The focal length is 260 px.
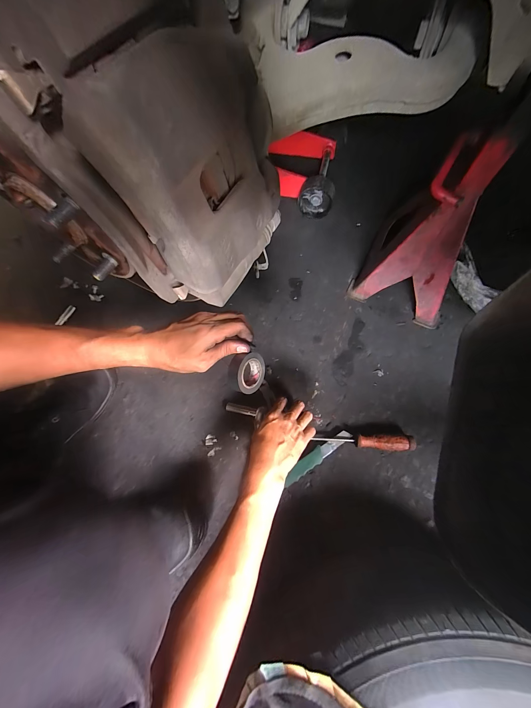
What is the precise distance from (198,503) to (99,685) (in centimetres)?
40.2

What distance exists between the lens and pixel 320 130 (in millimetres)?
736

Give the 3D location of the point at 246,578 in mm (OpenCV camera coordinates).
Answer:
(-23, 264, 302)

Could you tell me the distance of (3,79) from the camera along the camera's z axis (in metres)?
0.115

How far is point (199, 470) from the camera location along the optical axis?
0.498 meters

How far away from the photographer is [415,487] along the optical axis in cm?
47.5

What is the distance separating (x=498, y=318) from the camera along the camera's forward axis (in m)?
0.241

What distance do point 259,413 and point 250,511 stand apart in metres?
0.191

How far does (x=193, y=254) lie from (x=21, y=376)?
260 millimetres

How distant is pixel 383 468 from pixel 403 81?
585 mm

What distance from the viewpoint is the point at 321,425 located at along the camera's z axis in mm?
520

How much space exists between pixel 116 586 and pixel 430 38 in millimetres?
650

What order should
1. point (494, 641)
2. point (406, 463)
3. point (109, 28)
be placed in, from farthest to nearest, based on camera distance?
point (406, 463)
point (494, 641)
point (109, 28)

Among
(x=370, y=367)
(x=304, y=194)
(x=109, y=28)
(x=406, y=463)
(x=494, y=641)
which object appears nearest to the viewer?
(x=109, y=28)

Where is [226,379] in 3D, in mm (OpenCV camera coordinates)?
(-85, 54, 551)

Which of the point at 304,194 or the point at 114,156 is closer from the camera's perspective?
the point at 114,156

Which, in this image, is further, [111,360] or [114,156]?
[111,360]

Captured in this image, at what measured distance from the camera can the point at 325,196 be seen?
2.209ft

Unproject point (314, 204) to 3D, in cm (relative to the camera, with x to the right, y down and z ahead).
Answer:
(13.2, -40.6, 69.5)

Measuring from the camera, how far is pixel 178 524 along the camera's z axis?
0.412 m

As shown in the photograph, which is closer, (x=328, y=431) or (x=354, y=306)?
(x=328, y=431)

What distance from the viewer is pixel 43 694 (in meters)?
0.090

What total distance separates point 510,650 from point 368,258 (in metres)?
0.647
